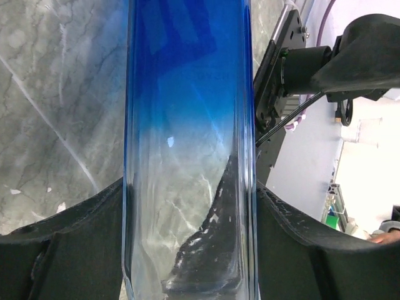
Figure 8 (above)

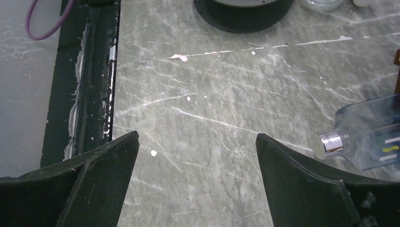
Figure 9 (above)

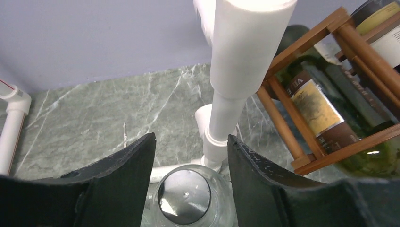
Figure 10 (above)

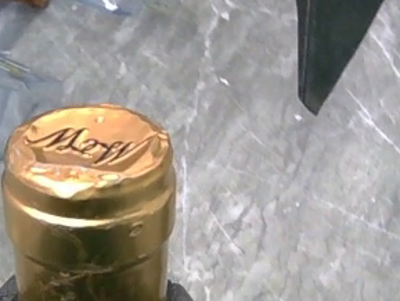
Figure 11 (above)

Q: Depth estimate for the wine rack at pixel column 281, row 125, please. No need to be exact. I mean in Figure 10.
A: 9 inches.
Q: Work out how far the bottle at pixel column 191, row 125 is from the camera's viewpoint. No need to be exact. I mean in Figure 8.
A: 5 inches.
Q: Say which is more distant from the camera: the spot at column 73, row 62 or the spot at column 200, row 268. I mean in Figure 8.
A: The spot at column 73, row 62.
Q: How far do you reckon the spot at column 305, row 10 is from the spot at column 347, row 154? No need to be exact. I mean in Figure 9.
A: 11 inches.
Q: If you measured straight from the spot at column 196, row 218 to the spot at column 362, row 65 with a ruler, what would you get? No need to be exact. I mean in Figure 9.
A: 15 inches.
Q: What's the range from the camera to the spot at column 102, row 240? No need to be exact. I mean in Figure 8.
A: 4 inches.
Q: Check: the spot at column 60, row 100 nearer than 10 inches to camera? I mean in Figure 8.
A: Yes.
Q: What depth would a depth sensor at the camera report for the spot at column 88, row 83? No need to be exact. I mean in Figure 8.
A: 7 inches.
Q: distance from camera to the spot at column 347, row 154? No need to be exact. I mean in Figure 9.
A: 9 inches.
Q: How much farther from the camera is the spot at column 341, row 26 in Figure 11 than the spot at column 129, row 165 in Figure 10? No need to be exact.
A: 8 inches.
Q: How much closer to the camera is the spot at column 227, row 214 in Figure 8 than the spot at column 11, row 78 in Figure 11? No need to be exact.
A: 10 inches.
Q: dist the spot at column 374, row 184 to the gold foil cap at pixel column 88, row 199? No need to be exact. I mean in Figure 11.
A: 16 inches.
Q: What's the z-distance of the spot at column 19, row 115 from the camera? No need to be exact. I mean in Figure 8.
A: 6 inches.
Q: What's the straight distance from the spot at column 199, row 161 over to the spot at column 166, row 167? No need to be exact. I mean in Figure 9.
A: 2 inches.
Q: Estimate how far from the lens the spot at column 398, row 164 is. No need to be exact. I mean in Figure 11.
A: 19 inches.
